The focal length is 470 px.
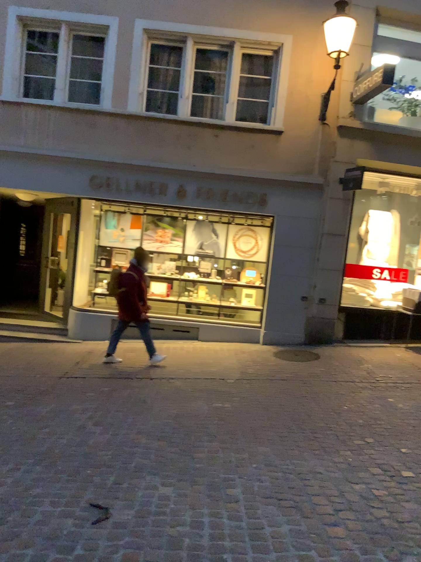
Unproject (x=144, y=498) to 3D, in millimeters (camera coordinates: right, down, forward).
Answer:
(-389, 1335, 2791)

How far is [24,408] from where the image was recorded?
4535 mm

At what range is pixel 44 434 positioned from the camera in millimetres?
3807

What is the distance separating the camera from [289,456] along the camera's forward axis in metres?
3.50

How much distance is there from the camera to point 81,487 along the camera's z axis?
2914mm

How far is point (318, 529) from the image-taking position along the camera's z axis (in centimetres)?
252

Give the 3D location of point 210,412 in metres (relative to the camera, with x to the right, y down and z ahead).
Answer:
(0.01, 1.34, 4.55)

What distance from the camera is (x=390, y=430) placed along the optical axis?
4.12 meters

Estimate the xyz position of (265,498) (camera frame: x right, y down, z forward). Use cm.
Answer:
(34, 136, 283)

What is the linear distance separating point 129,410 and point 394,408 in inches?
106

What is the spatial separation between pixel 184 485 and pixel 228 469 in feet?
1.27

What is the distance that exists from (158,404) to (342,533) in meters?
2.62

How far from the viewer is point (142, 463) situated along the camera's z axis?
330 cm

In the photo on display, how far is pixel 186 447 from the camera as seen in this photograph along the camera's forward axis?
11.9 feet

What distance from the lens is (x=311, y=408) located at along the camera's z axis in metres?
4.72
